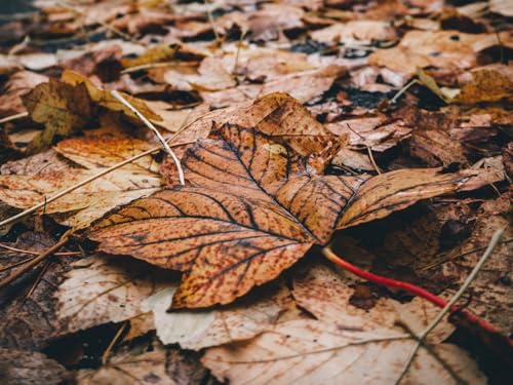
Input: What's the range from the camera to the surface at 482,284 in m? Return JSON.
Output: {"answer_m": 0.179}
Input: Identify whichever of the crumpled leaf near 250,213 and the surface at 53,219 lies farther from the camera. Return JSON.
Output: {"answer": "surface at 53,219"}
Input: Give me the depth of the pale beige leaf near 344,314. (in m) Return JSON.
Output: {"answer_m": 0.174}
